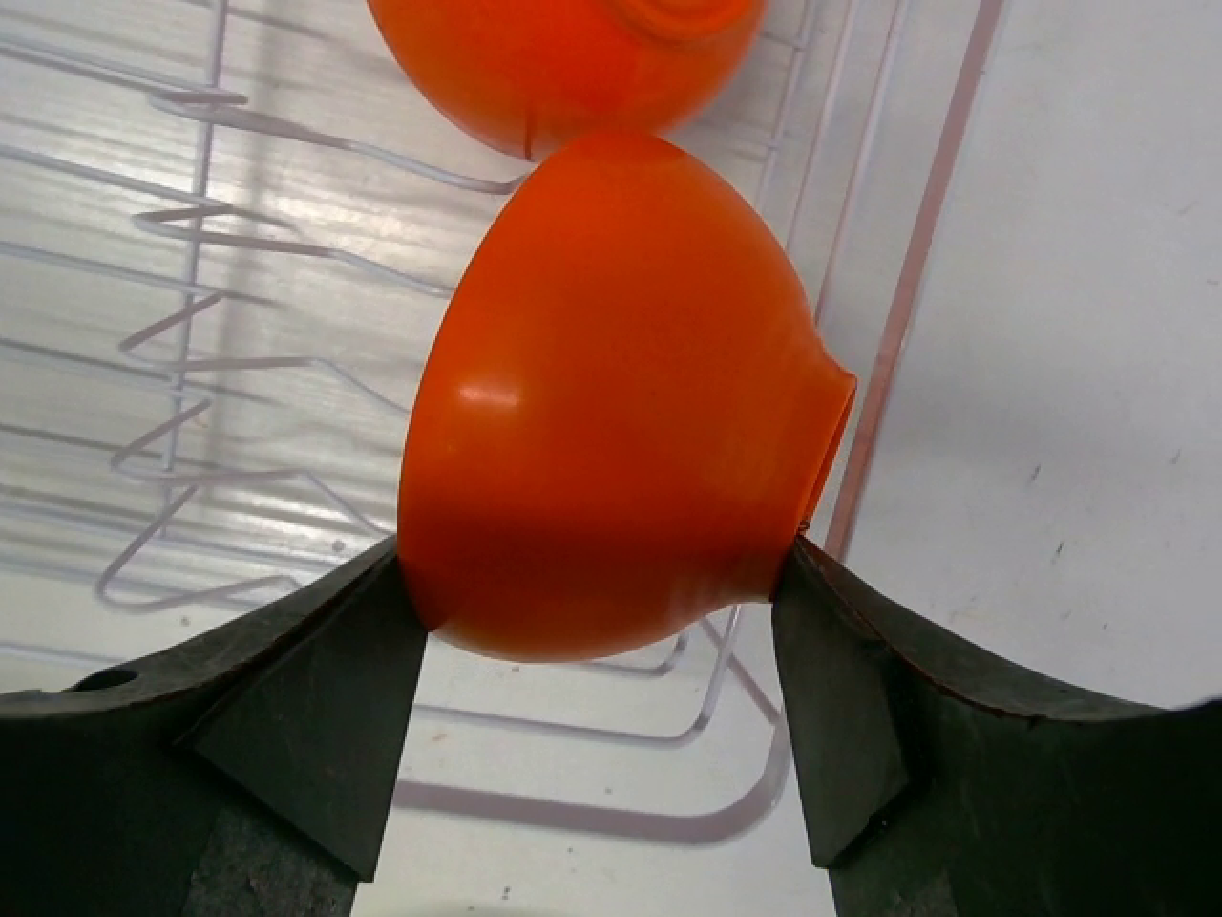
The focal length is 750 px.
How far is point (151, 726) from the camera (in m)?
0.06
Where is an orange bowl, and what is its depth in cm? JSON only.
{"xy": [527, 75], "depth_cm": 17.0}
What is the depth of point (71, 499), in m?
0.26
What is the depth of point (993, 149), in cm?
27.2
